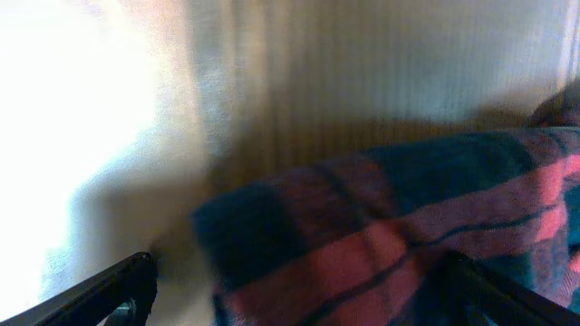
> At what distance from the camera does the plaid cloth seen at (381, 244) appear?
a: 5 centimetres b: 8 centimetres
b
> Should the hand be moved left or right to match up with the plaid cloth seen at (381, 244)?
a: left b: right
b
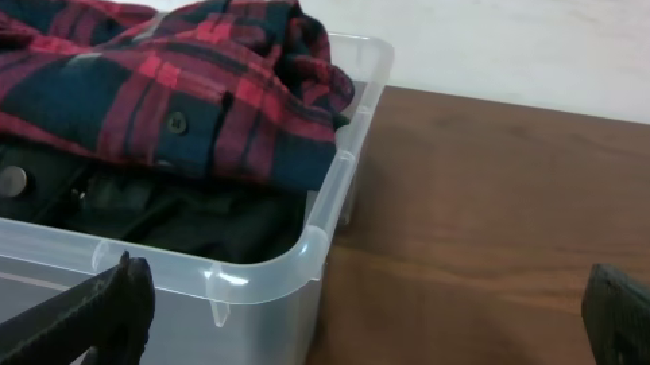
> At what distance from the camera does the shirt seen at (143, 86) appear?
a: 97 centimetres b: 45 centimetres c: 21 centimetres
c
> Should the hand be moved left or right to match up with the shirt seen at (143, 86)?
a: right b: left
b
